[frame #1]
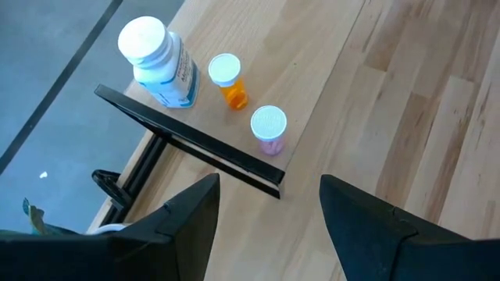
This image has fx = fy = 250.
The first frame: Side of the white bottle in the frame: left.
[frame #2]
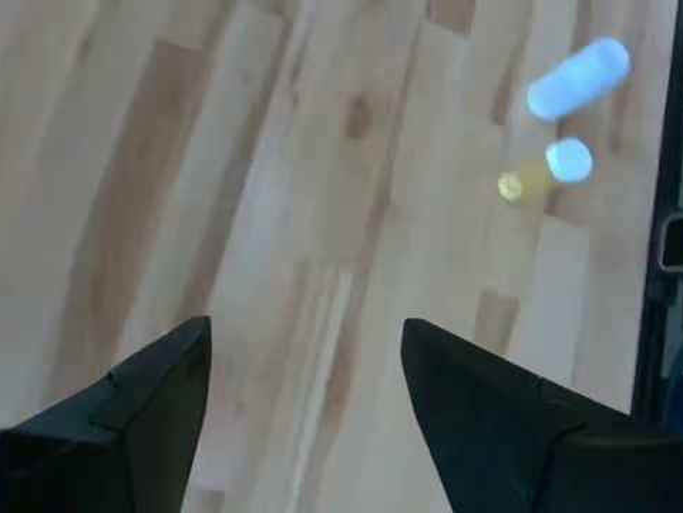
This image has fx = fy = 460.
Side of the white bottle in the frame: right.
